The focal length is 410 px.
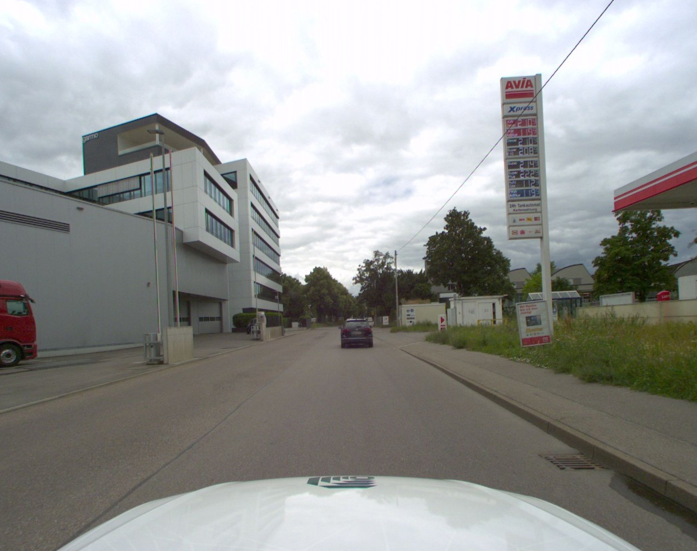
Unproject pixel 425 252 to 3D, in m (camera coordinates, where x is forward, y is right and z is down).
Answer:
(53.11, 9.66, -2.71)

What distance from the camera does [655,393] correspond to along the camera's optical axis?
20.6 feet

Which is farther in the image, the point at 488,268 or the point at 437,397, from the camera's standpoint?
the point at 488,268

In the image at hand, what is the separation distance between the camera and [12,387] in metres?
10.6

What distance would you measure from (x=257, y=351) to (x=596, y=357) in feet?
55.7

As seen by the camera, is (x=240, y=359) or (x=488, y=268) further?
(x=488, y=268)

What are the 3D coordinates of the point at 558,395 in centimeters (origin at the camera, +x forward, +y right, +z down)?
(682, 349, 200)

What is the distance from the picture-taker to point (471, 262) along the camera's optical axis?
167 ft

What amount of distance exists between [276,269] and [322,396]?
67096mm

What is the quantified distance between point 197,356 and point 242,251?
122 feet

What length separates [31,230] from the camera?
22.8m

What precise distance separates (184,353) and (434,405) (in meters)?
13.1

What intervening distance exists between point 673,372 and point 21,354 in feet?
76.2

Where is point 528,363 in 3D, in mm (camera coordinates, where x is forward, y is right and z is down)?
(10438, 4549, 2245)

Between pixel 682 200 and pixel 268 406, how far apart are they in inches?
683

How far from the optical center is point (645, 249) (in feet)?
171

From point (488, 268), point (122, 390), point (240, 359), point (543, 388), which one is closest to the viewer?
point (543, 388)

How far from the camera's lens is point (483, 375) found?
950cm

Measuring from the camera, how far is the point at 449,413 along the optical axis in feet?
21.3

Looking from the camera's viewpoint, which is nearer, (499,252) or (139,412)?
(139,412)

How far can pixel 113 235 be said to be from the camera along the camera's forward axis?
27805 millimetres

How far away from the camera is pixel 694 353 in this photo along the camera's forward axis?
6.88m

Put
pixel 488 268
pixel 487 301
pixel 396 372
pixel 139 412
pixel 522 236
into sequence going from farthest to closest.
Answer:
pixel 488 268
pixel 487 301
pixel 522 236
pixel 396 372
pixel 139 412
